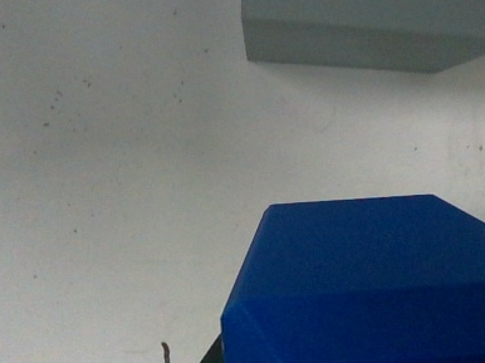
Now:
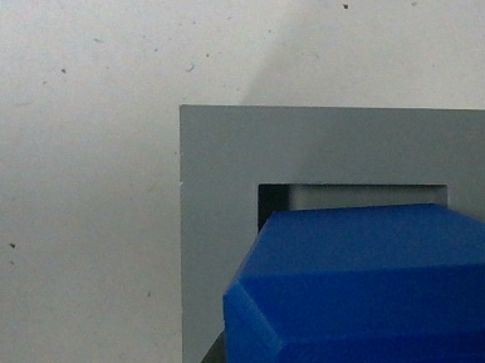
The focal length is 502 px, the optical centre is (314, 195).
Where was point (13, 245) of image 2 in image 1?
out of view
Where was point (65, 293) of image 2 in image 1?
[93, 4]
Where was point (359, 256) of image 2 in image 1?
on the gripper
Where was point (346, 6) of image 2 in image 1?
out of view
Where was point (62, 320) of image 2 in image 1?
[88, 32]
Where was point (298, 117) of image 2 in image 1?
out of view
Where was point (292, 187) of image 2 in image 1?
out of view
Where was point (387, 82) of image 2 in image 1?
out of view
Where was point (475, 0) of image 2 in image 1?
out of view
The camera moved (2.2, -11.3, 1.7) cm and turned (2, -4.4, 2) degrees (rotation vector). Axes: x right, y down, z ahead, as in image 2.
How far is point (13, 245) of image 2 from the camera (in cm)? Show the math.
Match in image 1: out of view, so can't triangulate
Depth: about 20.5 cm
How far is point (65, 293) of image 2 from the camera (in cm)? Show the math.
Match in image 1: (93, 4)
Lens distortion: small
Without the rotation = (93, 4) rotated by (-2, 4.4, -2) degrees = (134, 36)
Disparity in y = 36 - 293 = -257 px
Pixels from centre = 36 - 195 = -159 px
Depth = (focal length * move down - pixels from centre * move ahead) / disparity = (502 * (-11.3) - (-159) * 1.7) / (-257) = (-5672.6 - (-270.3)) / (-257) = -5402.3 / (-257) = 21.0 cm
